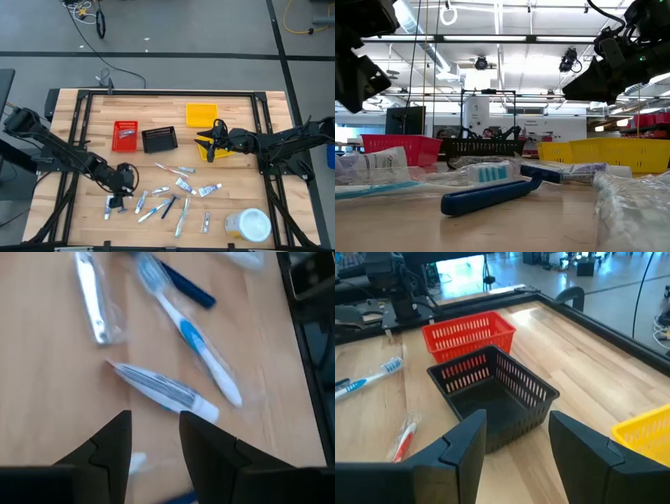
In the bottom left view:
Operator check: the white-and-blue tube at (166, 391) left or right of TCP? Right
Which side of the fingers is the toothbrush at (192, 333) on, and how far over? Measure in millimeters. Right by 39 mm
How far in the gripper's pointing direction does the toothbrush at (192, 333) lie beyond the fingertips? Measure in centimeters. 11.1 cm
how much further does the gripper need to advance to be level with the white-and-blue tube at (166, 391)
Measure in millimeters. 64 mm
